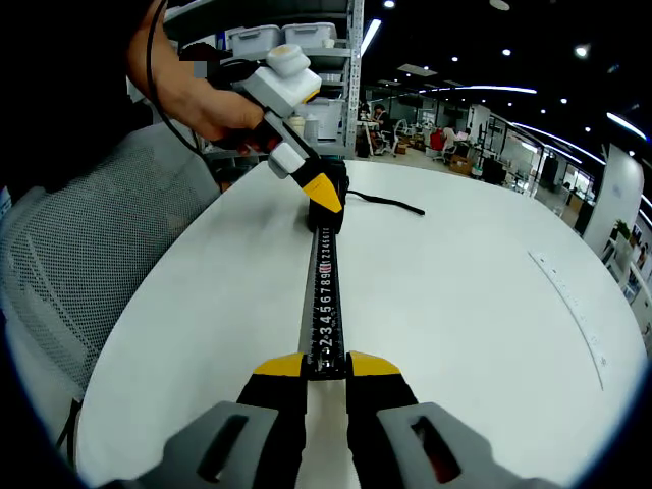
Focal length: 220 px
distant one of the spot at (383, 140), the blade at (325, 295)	spot at (383, 140)
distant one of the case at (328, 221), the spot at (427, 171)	spot at (427, 171)
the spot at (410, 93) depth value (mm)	4639
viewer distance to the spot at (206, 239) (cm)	25
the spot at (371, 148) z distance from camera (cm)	376
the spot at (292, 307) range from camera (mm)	176
